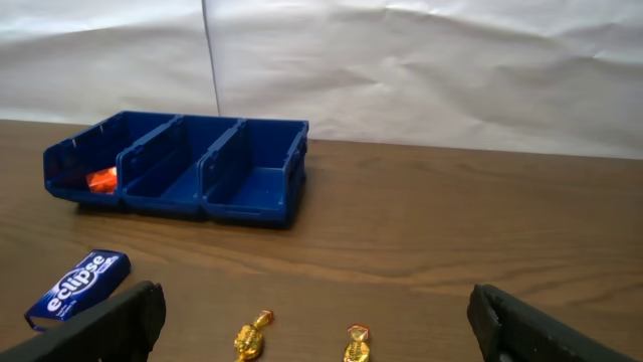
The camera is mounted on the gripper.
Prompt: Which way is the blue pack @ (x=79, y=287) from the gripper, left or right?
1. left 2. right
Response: 1

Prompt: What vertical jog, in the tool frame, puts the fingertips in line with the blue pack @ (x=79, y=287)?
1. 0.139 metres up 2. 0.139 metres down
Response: 2

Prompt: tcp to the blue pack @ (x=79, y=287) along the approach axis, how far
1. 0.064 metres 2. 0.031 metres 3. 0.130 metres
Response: 3

